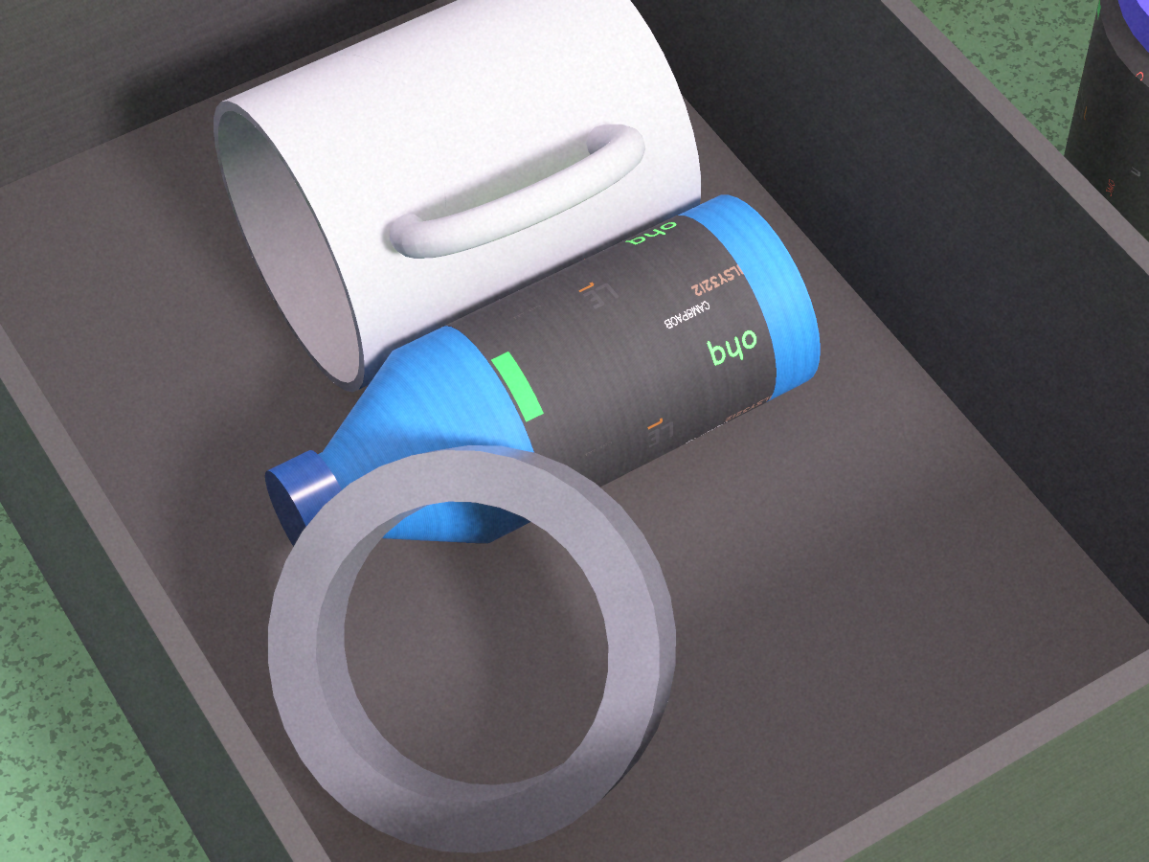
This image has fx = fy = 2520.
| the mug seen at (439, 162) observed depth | 68.7 cm |
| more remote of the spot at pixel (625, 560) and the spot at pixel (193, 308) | the spot at pixel (193, 308) |
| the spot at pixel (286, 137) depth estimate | 68.3 cm |
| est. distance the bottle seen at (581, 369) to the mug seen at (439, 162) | 6.9 cm |
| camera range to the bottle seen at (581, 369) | 68.0 cm |
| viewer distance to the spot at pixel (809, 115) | 74.3 cm |
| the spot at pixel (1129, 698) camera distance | 55.2 cm |
